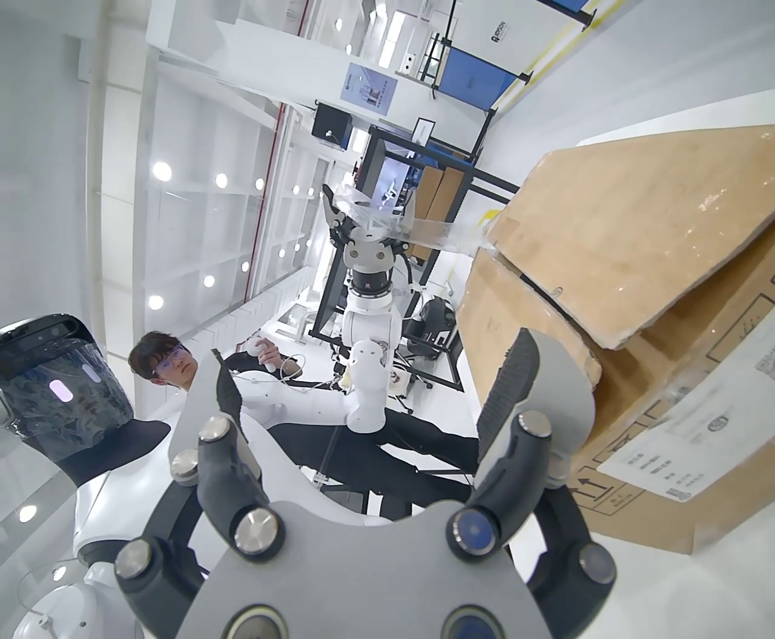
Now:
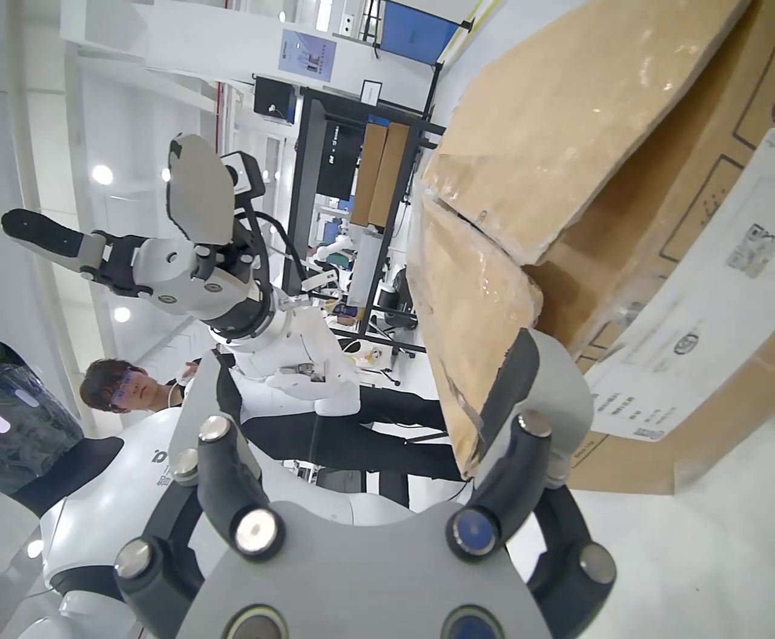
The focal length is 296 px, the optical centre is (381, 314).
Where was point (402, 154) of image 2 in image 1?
[453, 197]
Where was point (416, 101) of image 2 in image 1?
[465, 142]
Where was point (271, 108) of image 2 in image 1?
[328, 133]
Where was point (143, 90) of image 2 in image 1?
[213, 100]
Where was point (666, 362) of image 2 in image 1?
[700, 436]
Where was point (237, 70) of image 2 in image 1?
[301, 94]
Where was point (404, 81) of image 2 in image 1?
[457, 123]
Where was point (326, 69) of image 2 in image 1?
[384, 103]
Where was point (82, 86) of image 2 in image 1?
[158, 88]
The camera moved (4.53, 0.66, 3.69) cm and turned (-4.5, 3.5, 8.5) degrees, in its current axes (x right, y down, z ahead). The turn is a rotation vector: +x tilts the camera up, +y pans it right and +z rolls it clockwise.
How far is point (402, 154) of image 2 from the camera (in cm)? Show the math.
In image 1: (453, 197)
Lens distortion: small
Corrected for the turn = (453, 197) rotated by (4.5, -3.5, -8.5) degrees = (416, 162)
Parallax in x = 416 - 402 = 14 px
Pixels from centre = 416 - 381 = 35 px
Depth = (focal length × move right - pixels from centre × move ahead) / parallax = (296 × 4.53 - 35 × 3.69) / 14 = (1340.88 - 129.15) / 14 = 1211.73 / 14 = 86.6 cm
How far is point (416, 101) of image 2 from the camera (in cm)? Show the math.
In image 1: (465, 142)
Lens distortion: too large to triangulate
Depth ≈ 328.8 cm
